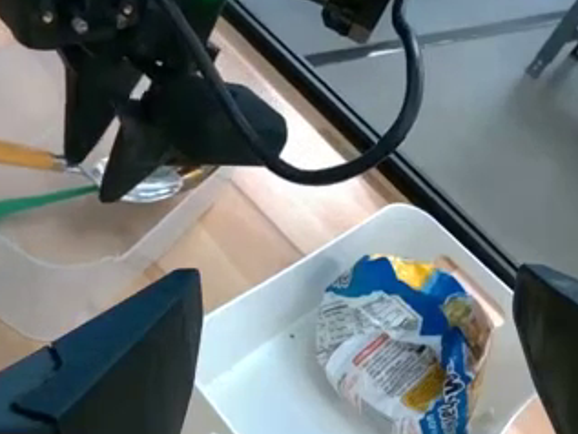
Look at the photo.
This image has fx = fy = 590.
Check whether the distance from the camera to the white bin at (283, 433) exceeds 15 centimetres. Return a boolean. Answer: true
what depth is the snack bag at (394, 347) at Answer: 31.2 centimetres
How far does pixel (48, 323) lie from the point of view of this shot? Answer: 33.6 centimetres
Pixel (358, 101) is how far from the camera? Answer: 222.2 centimetres
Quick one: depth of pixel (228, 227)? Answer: 42.8 centimetres
